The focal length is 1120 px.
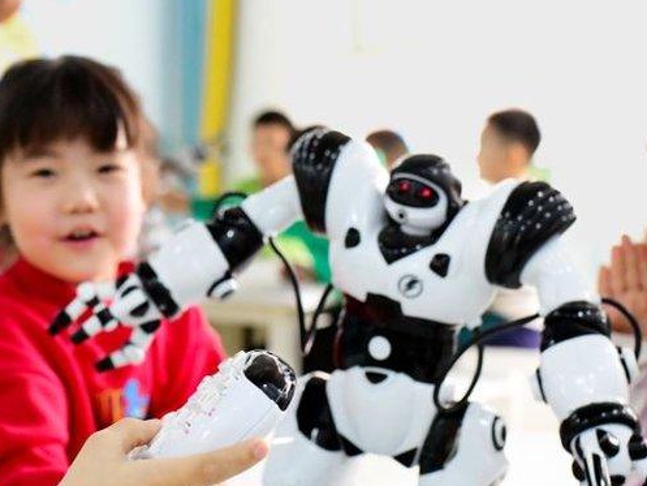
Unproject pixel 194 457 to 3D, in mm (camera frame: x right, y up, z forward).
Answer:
(-56, -93, 480)

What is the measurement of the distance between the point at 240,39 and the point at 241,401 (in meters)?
3.56

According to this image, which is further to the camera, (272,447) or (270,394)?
(272,447)

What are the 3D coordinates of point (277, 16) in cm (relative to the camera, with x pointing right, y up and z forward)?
(-16, 78, 386)

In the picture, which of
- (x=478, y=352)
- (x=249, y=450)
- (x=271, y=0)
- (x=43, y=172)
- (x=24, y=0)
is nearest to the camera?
(x=249, y=450)

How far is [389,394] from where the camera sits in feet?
2.29

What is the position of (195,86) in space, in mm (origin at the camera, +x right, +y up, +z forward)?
(-455, 557, 3982)

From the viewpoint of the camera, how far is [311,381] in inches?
29.3

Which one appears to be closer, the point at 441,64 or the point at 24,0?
the point at 441,64

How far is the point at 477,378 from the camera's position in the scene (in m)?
0.70

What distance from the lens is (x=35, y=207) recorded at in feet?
3.05

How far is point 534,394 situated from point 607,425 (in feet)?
0.19

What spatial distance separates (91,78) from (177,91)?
10.1 feet

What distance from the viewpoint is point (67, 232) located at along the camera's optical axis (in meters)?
0.93

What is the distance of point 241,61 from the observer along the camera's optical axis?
3964mm

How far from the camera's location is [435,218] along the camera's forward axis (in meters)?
0.68

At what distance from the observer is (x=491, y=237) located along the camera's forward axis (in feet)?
2.17

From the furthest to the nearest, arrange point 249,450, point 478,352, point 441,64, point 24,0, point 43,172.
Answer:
point 24,0 > point 441,64 > point 43,172 > point 478,352 > point 249,450

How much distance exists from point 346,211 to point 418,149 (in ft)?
0.22

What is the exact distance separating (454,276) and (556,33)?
81 centimetres

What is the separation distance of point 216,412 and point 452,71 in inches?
29.8

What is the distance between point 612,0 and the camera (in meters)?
1.90

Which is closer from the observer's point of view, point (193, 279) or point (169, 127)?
point (193, 279)
